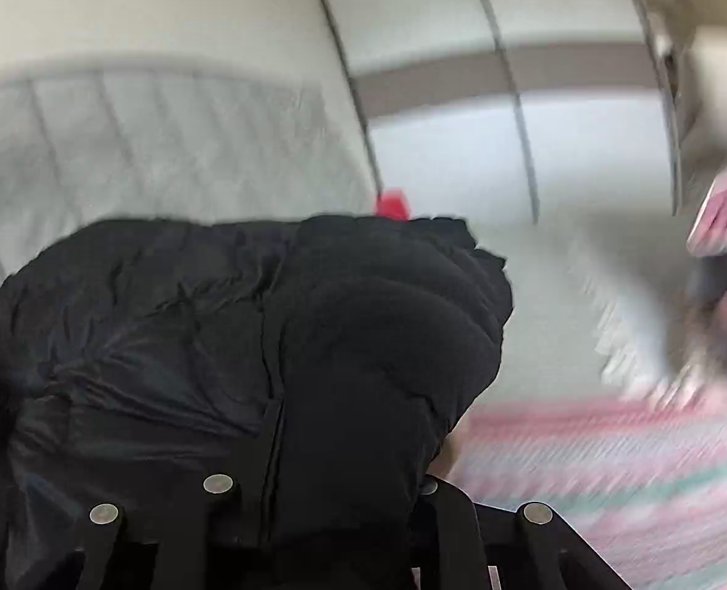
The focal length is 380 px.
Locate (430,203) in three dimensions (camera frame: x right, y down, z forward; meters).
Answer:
(0.402, -0.541, 2.170)

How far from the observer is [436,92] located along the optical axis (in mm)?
1881

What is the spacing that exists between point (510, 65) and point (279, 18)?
4.001 ft

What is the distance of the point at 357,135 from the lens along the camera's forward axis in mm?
1963

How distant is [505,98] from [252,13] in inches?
53.89

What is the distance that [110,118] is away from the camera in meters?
0.484

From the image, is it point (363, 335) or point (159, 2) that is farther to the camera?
point (159, 2)

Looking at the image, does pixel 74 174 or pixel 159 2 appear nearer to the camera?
pixel 74 174

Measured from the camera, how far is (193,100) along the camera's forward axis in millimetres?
692

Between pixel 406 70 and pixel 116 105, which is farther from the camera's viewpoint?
pixel 406 70

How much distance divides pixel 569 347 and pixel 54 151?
34.09 inches

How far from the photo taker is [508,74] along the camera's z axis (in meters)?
1.702

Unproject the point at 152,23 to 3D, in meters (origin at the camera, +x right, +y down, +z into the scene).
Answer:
(-0.503, -0.700, 0.655)

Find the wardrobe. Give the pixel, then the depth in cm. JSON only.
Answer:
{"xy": [500, 66], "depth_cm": 170.0}

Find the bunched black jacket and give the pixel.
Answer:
(210,350)

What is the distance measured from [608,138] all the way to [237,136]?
75.43 inches

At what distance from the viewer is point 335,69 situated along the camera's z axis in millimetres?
1793

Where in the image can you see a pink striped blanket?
[661,498]

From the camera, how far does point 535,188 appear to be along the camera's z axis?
76.05 inches

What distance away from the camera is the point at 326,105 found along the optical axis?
1375 mm
